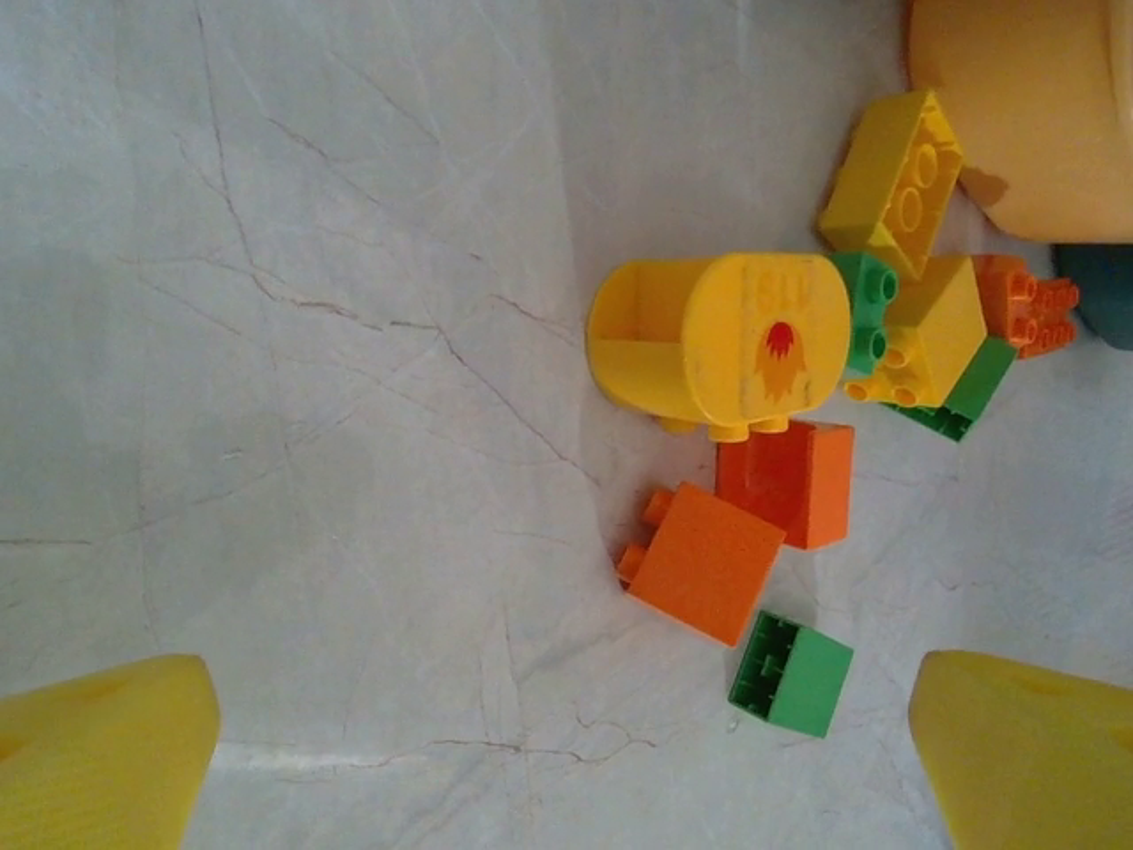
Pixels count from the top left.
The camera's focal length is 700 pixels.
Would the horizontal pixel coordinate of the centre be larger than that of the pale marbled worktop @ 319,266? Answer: yes
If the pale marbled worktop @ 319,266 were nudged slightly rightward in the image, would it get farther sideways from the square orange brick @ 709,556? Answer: no
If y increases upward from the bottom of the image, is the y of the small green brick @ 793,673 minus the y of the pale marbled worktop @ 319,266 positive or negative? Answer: negative
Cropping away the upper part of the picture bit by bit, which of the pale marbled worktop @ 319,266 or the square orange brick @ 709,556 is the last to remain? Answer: the square orange brick
